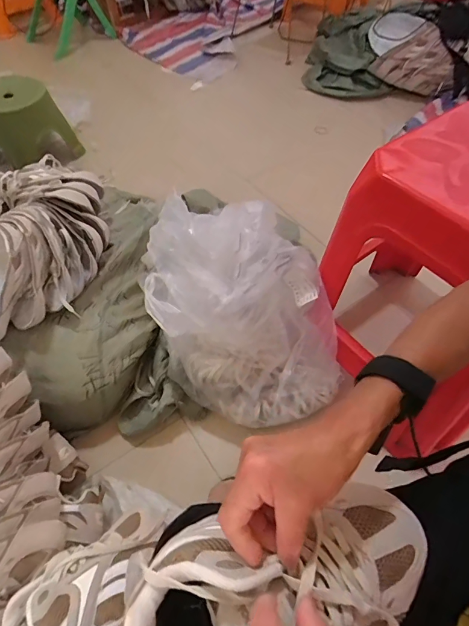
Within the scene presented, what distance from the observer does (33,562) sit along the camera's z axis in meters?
0.50

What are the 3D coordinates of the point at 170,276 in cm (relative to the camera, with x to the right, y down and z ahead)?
(-12.1, -7.0, 71.7)

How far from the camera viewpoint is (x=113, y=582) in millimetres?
445

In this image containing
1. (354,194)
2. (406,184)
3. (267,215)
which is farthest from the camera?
(267,215)

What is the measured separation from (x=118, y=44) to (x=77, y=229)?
1826 mm

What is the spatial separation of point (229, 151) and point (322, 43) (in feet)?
2.54

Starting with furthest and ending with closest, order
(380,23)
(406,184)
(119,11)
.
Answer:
(119,11)
(380,23)
(406,184)

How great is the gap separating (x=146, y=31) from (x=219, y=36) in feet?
1.67

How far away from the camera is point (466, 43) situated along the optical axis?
54.56 inches

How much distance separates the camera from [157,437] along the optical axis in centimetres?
80.4

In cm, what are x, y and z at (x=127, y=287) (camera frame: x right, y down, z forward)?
(-23.7, -5.7, 83.7)

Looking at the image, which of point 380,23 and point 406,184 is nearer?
point 406,184

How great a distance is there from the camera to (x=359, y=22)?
1841 millimetres

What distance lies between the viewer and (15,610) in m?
0.44

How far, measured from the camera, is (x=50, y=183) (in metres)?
0.82

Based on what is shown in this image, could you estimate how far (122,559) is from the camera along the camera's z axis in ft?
1.57

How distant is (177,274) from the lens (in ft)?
2.31

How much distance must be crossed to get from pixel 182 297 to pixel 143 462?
36.1 cm

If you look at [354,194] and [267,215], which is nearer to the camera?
[354,194]

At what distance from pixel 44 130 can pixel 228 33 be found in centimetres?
139.4

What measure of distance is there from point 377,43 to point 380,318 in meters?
1.52

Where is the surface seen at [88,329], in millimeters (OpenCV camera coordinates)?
(-292, 34, 755)

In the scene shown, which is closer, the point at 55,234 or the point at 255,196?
the point at 55,234
